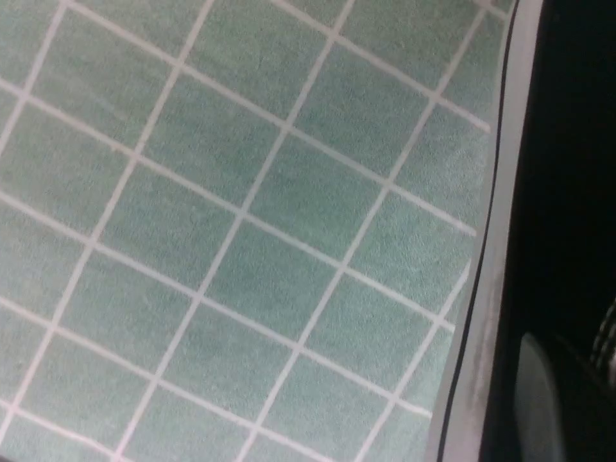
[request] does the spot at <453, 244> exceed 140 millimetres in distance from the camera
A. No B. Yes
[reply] B
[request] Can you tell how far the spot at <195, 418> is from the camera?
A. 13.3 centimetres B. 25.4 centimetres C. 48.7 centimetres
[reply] B
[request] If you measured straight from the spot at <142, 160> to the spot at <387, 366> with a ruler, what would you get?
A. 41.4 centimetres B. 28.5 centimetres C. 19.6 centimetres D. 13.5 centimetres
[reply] D
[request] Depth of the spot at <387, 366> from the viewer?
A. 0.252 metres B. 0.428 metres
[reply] A
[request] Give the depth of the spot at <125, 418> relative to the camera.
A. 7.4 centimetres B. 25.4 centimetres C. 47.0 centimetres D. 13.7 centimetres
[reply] B
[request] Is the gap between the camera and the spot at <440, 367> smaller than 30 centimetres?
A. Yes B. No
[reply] A
